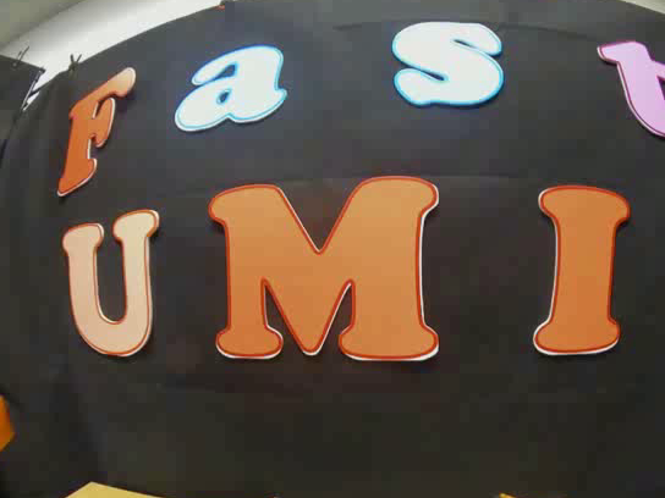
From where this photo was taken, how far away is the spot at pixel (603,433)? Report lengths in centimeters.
48.6 cm

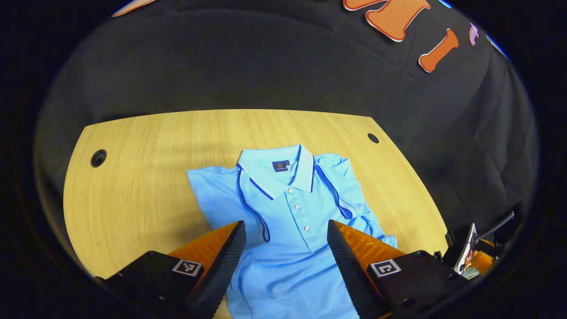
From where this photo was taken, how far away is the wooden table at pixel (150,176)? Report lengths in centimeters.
25.7 cm

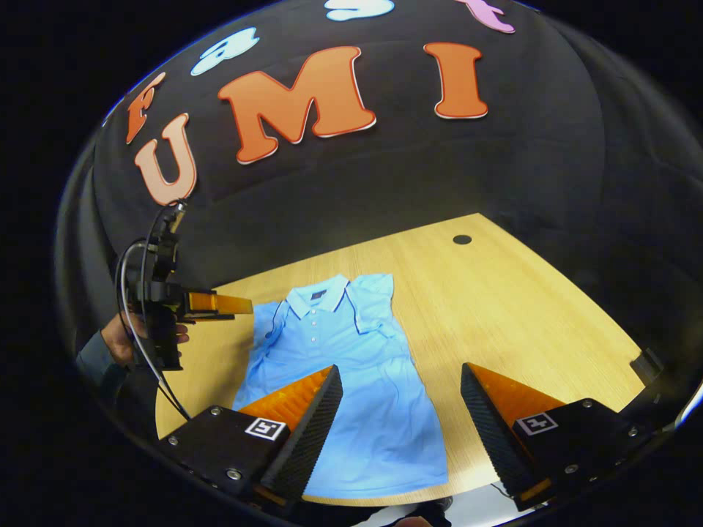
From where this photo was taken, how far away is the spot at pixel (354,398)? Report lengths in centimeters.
30.3 cm

